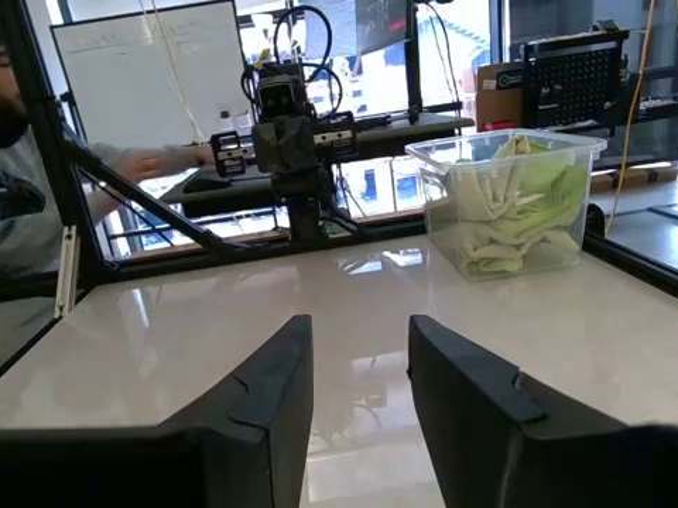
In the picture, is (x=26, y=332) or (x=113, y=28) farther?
(x=113, y=28)

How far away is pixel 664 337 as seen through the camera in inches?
16.70

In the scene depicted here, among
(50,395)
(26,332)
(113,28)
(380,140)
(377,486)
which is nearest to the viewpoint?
(377,486)

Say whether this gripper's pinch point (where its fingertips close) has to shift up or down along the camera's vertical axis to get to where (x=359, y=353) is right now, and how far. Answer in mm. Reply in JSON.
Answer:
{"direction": "down", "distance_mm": 80}

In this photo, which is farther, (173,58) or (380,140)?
(173,58)

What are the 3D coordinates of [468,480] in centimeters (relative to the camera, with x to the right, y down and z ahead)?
(2.1, 3.7, 7.4)

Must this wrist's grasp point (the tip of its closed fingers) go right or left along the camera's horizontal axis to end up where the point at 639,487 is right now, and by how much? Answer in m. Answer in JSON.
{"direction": "right", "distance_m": 0.019}

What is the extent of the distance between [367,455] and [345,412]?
51 millimetres

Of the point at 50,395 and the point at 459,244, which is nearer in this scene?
the point at 50,395

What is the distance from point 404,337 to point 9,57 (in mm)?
651

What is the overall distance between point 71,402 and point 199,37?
9.865ft

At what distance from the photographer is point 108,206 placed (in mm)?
751

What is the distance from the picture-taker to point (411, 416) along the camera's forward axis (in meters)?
0.363

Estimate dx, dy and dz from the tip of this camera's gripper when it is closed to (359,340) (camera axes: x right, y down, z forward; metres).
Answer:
(0.015, 0.072, 0.374)

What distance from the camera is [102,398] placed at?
1.424 ft

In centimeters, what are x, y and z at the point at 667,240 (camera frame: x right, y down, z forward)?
(217.1, -8.9, 309.7)

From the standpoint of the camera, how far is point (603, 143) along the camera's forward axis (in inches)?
21.03

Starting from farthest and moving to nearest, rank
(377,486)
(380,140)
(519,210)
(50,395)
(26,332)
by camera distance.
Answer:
(380,140)
(26,332)
(519,210)
(50,395)
(377,486)

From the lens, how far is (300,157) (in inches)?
22.53

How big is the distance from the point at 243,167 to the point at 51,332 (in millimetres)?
342

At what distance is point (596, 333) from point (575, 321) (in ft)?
0.093

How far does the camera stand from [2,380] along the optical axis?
491mm

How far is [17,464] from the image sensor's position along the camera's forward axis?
0.112ft

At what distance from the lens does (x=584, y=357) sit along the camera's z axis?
0.410m

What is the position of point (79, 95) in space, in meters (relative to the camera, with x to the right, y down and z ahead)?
(-1.720, -1.054, 2.963)

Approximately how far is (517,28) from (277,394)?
3718mm

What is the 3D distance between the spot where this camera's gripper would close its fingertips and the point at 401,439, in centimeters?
26.3
